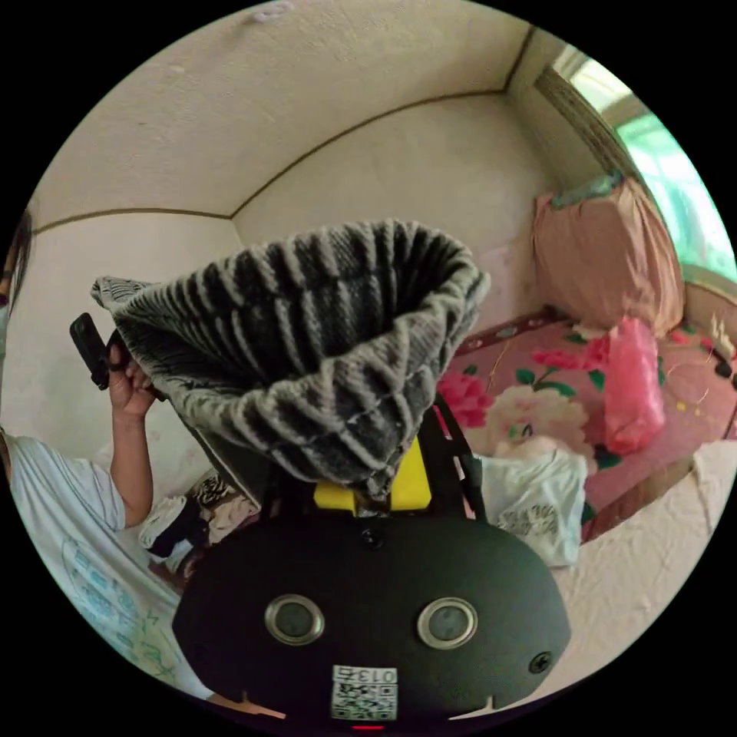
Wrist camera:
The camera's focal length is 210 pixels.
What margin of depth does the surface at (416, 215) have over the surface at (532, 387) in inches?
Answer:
By about 17.0 in.
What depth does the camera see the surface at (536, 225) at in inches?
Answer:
Roughly 38.3 in from the viewpoint.
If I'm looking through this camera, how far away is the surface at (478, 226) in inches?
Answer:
44.4 in, roughly.
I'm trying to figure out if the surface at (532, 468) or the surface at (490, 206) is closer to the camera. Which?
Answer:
Pretty sure it's the surface at (532, 468).
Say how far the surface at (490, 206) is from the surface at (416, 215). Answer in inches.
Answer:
Just about 20.5 in.
